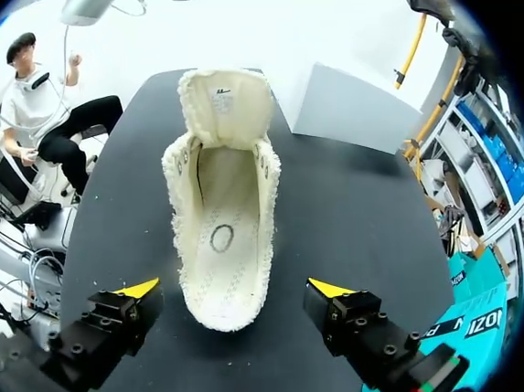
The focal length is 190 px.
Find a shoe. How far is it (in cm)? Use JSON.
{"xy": [220, 209], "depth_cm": 21.4}
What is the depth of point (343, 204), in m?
0.245
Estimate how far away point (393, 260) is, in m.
0.204
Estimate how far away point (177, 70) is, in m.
0.467
